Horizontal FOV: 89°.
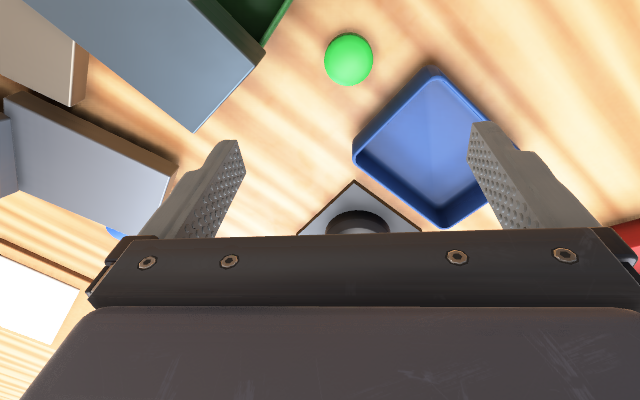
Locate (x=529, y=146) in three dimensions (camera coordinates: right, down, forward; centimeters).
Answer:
(19.6, -5.0, 30.6)

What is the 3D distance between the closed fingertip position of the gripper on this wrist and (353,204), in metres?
0.196

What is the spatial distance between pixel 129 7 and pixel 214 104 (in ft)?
0.252

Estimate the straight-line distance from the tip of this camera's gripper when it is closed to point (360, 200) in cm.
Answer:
19.2

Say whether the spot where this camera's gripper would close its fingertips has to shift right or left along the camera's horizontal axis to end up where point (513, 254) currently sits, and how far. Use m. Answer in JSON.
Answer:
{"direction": "right", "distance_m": 0.025}

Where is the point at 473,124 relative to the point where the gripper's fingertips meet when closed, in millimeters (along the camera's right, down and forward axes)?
(54, -9, -15)

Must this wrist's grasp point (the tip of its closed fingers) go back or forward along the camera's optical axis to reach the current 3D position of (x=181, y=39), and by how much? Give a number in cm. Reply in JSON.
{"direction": "forward", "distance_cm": 5.6}

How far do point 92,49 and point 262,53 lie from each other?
0.129 m

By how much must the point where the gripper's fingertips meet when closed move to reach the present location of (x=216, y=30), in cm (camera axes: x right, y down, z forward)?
(-8.0, -8.2, 4.5)

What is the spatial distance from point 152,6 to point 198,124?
0.089 metres

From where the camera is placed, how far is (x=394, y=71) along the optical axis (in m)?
0.276

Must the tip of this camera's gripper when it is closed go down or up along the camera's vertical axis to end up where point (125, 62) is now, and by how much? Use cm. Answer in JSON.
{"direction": "up", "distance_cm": 7.7}

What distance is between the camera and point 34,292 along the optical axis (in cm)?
50.0

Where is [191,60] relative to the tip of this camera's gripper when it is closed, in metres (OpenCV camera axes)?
(-0.104, -0.072, 0.066)

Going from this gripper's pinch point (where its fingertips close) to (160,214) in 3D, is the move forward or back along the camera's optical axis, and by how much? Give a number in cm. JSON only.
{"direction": "back", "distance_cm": 4.5}

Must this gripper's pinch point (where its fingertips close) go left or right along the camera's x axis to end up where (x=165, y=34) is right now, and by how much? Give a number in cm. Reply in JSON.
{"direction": "left", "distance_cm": 11.7}

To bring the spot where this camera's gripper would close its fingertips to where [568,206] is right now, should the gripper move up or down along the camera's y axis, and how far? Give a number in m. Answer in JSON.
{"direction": "down", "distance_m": 0.027}

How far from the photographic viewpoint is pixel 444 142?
30.7cm

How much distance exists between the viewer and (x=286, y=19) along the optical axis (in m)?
0.259

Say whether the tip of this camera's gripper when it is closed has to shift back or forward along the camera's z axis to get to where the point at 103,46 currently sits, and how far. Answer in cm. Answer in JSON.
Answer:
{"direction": "forward", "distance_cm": 7.6}
